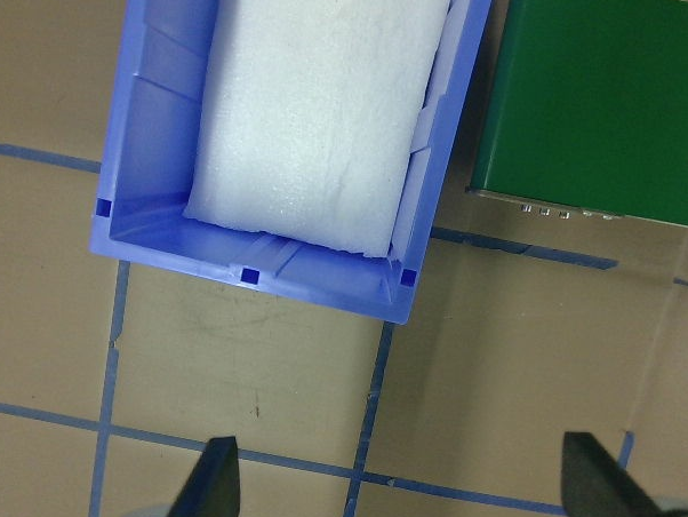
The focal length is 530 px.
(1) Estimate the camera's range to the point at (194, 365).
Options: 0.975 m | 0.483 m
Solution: 0.483 m
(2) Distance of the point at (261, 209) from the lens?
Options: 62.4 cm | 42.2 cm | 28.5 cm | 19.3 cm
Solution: 42.2 cm
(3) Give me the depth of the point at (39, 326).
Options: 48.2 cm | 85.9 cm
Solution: 48.2 cm
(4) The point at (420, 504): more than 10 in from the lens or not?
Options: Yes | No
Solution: Yes
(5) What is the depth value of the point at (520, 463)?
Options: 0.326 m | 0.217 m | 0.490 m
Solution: 0.490 m
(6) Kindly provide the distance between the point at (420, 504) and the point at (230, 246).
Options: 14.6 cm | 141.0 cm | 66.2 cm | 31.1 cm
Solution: 31.1 cm
